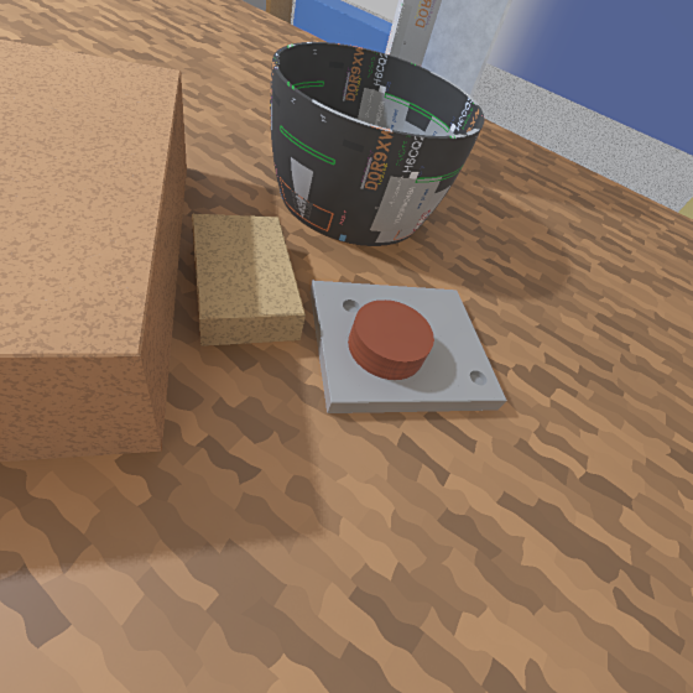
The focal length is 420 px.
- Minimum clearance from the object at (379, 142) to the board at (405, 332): 4.9 cm
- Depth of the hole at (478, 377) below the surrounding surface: 0.4 cm
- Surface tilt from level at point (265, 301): 0 degrees
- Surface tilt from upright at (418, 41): 0 degrees
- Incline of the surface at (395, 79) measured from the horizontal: 88 degrees
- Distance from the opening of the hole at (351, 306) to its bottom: 0.5 cm
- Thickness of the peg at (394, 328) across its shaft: 4.5 cm
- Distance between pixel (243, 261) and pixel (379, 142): 10.5 cm
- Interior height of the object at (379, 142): 8.7 cm
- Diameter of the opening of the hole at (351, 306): 1.1 cm
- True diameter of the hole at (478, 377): 1.0 cm
